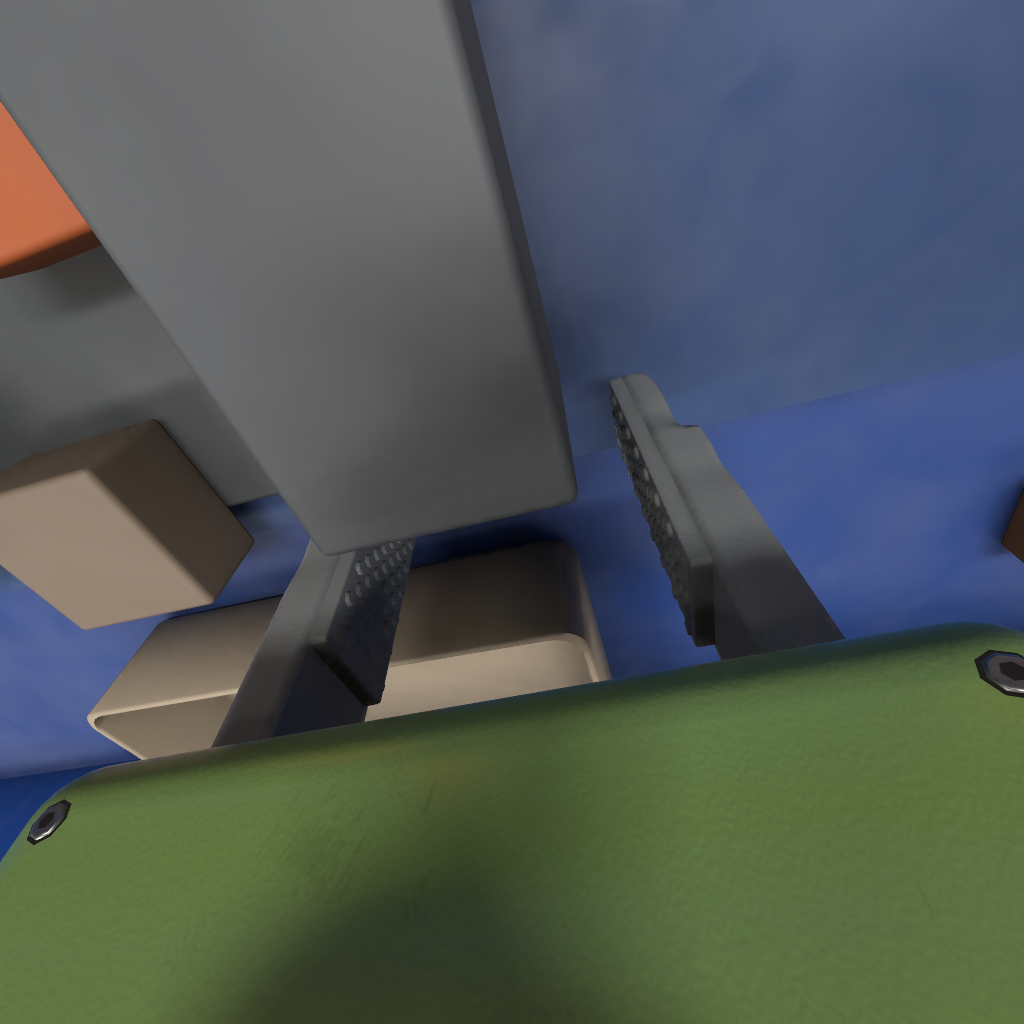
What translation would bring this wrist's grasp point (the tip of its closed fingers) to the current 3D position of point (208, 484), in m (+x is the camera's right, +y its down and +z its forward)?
(-0.096, 0.016, 0.008)

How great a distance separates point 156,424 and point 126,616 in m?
0.061

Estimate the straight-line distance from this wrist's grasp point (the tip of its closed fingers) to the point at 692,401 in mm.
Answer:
58

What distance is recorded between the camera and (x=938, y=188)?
0.115m

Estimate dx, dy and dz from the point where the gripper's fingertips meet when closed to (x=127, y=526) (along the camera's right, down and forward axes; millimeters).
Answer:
(-100, 29, -18)

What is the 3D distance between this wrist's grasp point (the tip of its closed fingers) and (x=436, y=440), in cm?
7.2

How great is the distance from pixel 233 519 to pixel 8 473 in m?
0.057

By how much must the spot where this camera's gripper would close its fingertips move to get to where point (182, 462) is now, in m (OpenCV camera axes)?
(-0.098, 0.010, 0.000)

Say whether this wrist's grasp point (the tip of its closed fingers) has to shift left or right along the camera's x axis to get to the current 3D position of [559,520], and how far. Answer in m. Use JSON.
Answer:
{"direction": "right", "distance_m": 0.019}

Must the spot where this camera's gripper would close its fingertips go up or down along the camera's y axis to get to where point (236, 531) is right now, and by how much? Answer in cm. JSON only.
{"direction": "down", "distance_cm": 3.1}

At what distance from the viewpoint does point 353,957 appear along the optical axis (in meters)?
0.036

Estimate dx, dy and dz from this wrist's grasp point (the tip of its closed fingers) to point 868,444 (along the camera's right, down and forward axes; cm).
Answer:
(12.3, 0.2, 1.9)

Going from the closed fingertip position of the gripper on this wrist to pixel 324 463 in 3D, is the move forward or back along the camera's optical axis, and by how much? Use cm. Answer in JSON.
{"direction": "back", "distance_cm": 6.7}

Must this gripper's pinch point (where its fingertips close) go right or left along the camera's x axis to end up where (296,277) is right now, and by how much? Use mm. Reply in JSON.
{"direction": "left", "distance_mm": 27}

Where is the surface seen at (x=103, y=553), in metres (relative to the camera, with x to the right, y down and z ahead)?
(-0.113, 0.011, 0.132)

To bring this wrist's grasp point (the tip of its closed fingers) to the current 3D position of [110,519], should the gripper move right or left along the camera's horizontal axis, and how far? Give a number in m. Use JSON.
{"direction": "left", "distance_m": 0.104}

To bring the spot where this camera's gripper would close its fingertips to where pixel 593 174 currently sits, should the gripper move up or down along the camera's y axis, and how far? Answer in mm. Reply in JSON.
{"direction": "up", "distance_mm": 56}

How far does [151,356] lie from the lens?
0.129 m

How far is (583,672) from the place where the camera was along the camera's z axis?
0.788 feet

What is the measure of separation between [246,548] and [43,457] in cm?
5.9
